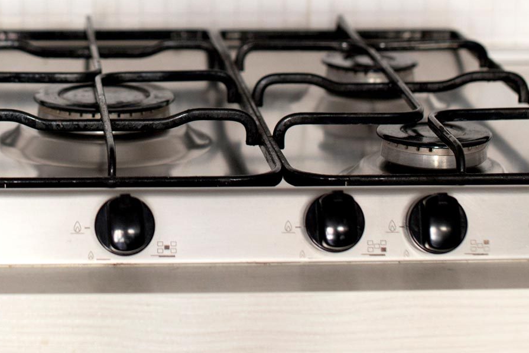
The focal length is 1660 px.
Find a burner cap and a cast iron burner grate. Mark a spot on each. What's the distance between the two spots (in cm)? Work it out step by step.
Burner cap: at (112, 97), depth ≈ 119.2 cm
Cast iron burner grate: at (413, 115), depth ≈ 113.8 cm
Gap across the image ≈ 20.7 cm
Depth gap = 119.2 − 113.8 = 5.4 cm
Distance = √(gap across the image² + depth gap²) = √(20.7² + 5.4²) = 21.4 cm
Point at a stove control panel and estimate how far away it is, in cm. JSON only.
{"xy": [110, 227], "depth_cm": 101.8}
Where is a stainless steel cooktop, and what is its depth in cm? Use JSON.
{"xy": [126, 155], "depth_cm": 111.7}
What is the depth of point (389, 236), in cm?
103.2
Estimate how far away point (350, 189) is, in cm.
103.7
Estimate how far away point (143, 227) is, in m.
1.020
